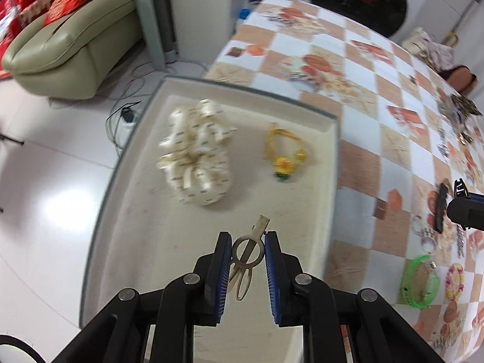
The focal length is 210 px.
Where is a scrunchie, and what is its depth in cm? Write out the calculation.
Pixel: (194, 164)
Opposite edges: (191, 202), (198, 102)
Span in the image = sqrt((198 - 191)^2 + (202 - 102)^2) = 100 px
True span ≈ 9.5 cm
Distance from the camera = focal length * true span / span in the image = 210 * 9.5 / 100 = 19.9 cm
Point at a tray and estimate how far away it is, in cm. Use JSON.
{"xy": [150, 238], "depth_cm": 18.8}
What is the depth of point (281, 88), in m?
0.270
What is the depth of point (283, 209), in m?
0.214
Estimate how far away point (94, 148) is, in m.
0.789
